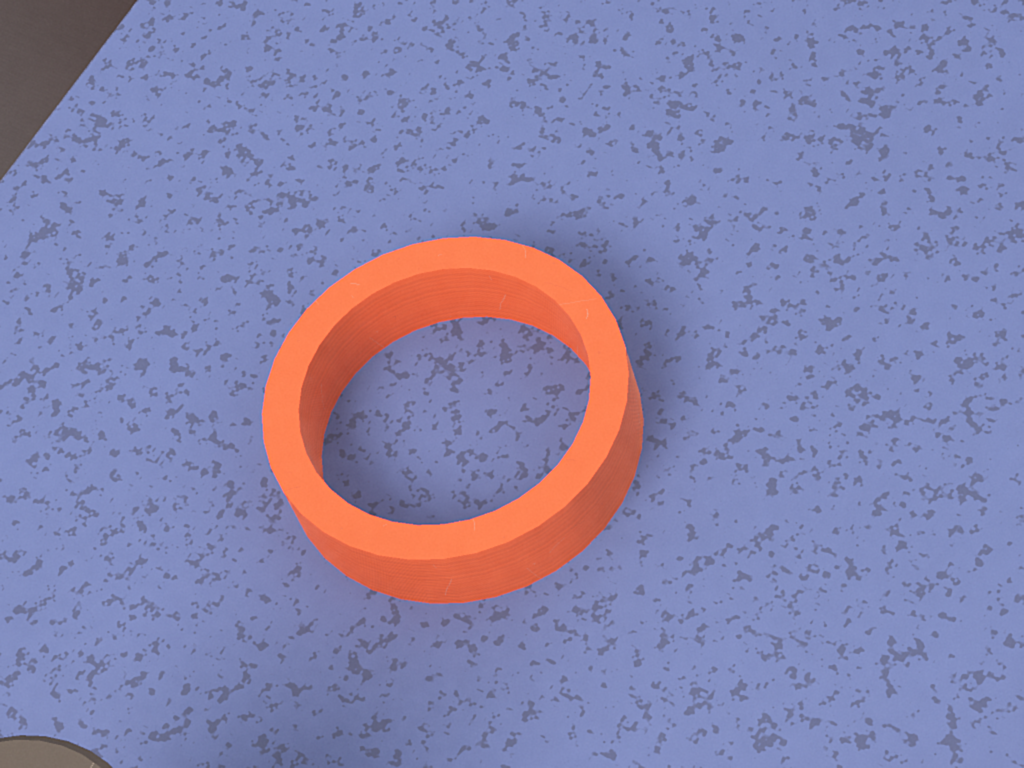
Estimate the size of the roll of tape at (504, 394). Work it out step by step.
True size ≈ 9.3 cm
Edge pixels: (290, 502), (621, 337)
Size in pixels = √((621 − 290)² + (502 − 337)²) = 370 px
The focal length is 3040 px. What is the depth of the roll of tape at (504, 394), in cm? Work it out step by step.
Depth = focal length × true size ÷ size in pixels = 3040 × 9.3 ÷ 370 = 76.4 cm
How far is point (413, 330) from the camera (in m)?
0.814
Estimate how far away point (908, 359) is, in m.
0.780
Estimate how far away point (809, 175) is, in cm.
81.5
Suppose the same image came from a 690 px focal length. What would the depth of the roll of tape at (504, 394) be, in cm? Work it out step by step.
Depth = focal length × true size ÷ size in pixels = 690 × 9.3 ÷ 370 = 17.3 cm
